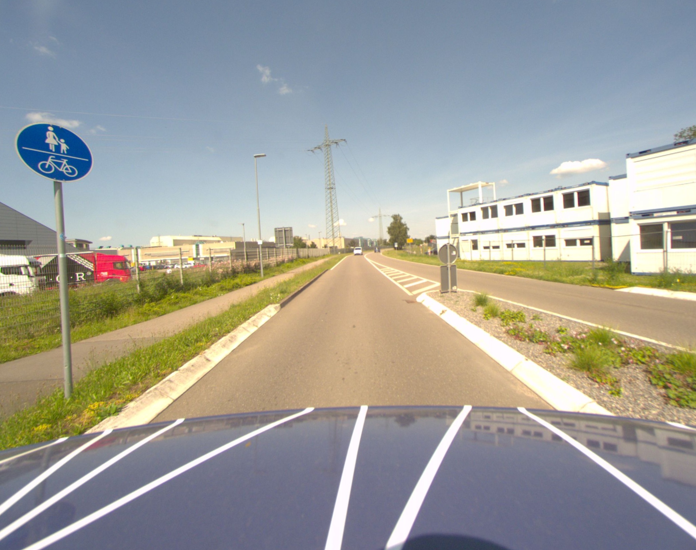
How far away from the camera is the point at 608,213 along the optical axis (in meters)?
20.5

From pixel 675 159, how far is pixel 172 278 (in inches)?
823

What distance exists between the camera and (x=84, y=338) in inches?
283

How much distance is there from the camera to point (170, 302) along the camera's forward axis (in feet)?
36.2

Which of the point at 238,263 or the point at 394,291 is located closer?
the point at 394,291

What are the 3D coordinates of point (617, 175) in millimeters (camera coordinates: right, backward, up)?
(17019, -17929, 6218)

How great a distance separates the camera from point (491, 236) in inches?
1081

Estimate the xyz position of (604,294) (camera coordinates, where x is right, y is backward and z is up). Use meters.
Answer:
(7.63, -8.73, -0.57)

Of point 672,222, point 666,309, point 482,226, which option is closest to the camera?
point 666,309

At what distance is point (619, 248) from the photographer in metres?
18.5

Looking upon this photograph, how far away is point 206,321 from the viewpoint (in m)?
7.70

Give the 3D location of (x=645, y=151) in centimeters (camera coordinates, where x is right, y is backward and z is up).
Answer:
(1311, -1240, 542)

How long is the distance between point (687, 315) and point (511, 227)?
2138cm

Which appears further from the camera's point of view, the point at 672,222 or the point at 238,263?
the point at 238,263

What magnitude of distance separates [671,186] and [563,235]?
10.4 m

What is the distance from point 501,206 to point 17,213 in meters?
90.0

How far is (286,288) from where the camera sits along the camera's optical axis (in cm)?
1251

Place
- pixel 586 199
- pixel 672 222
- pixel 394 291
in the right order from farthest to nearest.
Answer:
pixel 586 199 → pixel 672 222 → pixel 394 291

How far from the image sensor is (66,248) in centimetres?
7638

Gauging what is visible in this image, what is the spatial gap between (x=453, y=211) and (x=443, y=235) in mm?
5777

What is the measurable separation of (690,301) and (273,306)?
10341mm

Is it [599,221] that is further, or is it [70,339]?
[599,221]

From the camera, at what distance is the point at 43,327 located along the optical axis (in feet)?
24.5
